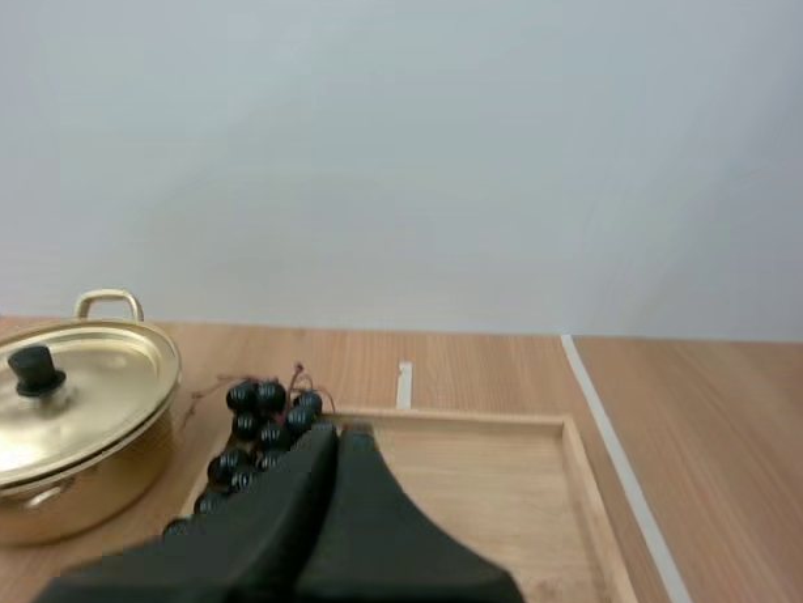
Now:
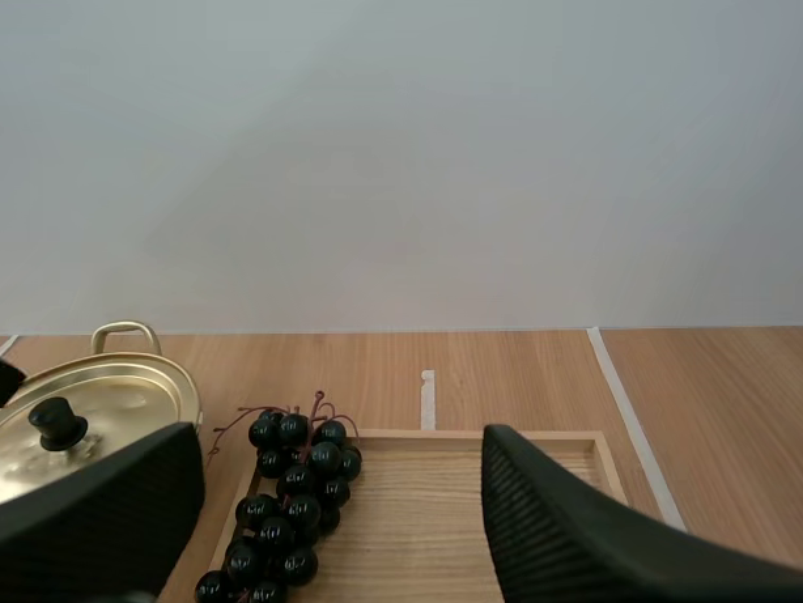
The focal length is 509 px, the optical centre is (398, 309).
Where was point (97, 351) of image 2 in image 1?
[80, 317]
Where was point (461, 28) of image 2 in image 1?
[451, 35]
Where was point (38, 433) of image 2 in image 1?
[15, 379]
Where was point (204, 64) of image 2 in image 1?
[213, 53]
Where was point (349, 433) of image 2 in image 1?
[326, 407]
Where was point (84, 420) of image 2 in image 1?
[62, 373]
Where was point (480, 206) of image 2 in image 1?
[462, 204]
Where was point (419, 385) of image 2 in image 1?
[396, 374]
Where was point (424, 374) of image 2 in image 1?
[402, 365]
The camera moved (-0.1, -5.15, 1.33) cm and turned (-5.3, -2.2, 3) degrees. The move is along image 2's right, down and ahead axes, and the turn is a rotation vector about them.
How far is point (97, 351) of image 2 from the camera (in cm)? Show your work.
In image 1: (80, 317)
Lens distortion: small
Corrected for the turn = (80, 317) rotated by (5.3, 2.2, -3) degrees = (106, 286)
Parallax in y = 286 − 351 = -65 px
Pixels from centre = 286 − 309 = -23 px
Depth = (focal length × move down − pixels from centre × move ahead) / parallax = (509 × (-5.15) − (-23) × 1.33) / (-65) = (-2621.35 − (-30.59)) / (-65) = -2590.76 / (-65) = 39.9 cm
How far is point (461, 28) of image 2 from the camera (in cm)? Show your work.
In image 1: (451, 35)
Lens distortion: small
Corrected for the turn = (451, 35) rotated by (5.3, 2.2, -3) degrees = (458, -34)
Parallax in y = -34 − 28 = -62 px
Pixels from centre = -34 − 309 = -343 px
Depth = (focal length × move down − pixels from centre × move ahead) / parallax = (509 × (-5.15) − (-343) × 1.33) / (-62) = (-2621.35 − (-456.19)) / (-62) = -2165.16 / (-62) = 34.9 cm
